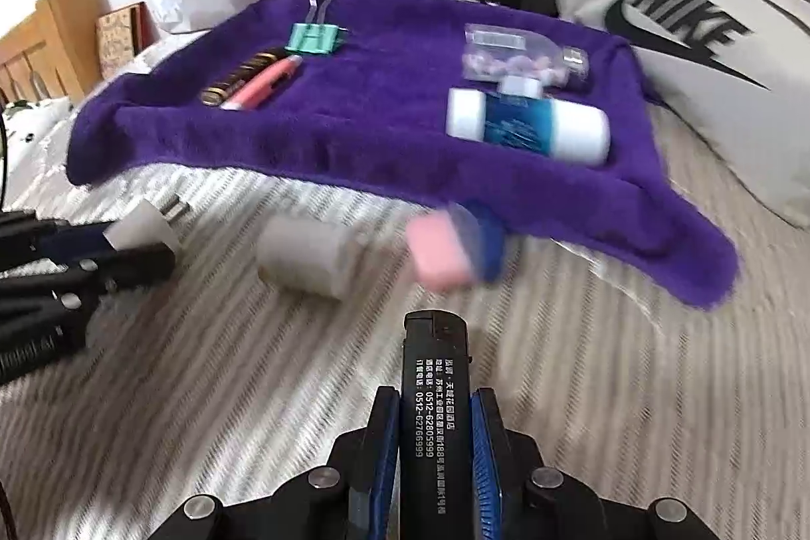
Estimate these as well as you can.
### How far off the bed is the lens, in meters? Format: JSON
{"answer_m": 0.134}

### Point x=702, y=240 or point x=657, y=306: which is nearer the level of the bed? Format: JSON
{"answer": "point x=657, y=306"}

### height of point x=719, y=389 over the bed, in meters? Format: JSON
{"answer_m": 0.000}

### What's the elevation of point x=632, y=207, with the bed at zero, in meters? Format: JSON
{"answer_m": 0.034}

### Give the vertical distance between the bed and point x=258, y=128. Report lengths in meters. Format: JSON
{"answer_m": 0.033}

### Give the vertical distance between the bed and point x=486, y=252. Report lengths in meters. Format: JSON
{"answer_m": 0.018}

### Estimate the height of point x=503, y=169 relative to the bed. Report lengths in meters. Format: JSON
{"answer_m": 0.033}

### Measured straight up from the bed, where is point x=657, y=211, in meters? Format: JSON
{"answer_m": 0.037}

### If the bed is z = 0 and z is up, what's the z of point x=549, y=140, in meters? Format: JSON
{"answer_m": 0.030}

